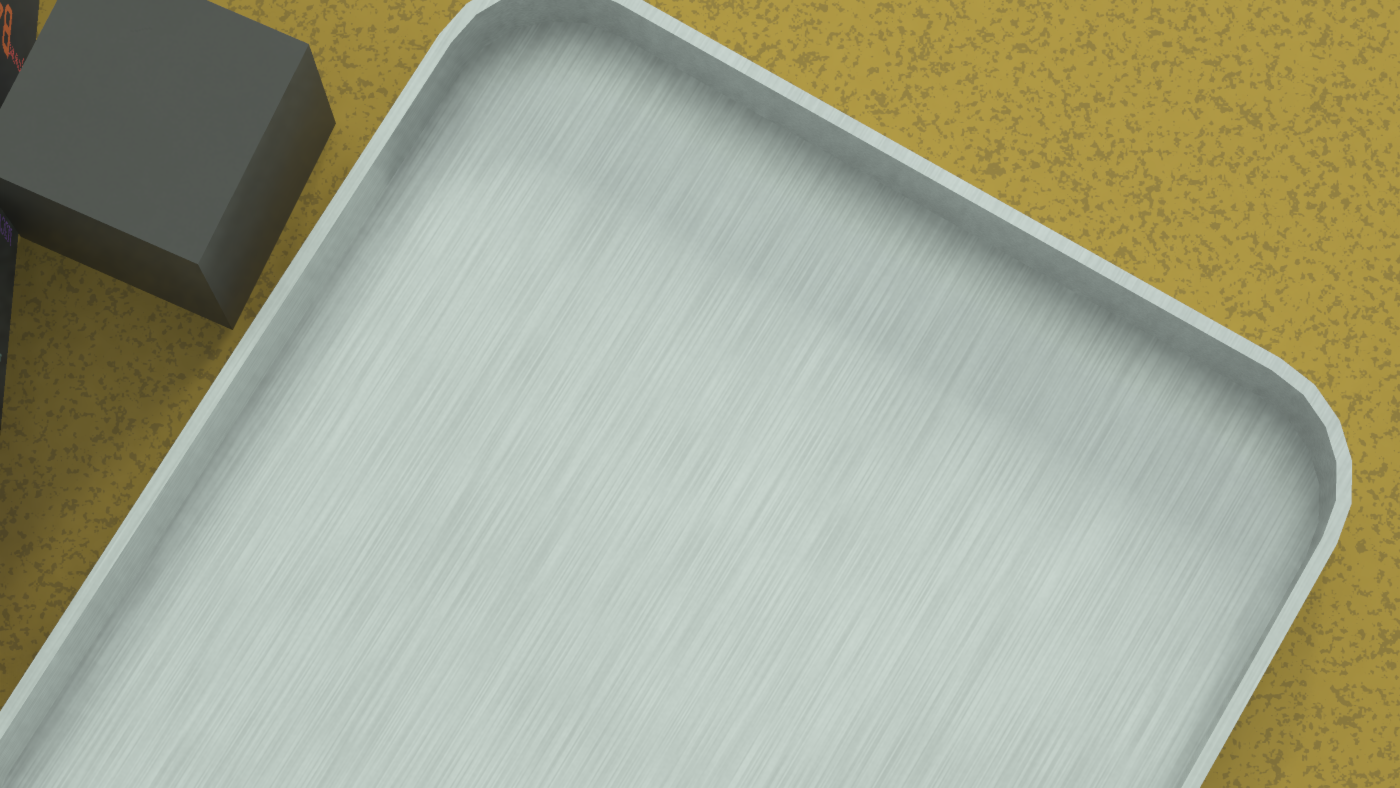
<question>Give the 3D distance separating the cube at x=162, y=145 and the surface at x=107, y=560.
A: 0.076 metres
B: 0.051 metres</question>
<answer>A</answer>
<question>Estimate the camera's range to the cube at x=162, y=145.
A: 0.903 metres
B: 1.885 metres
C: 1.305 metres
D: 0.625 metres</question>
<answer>D</answer>
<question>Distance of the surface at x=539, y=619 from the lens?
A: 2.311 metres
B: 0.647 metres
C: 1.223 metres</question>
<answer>B</answer>
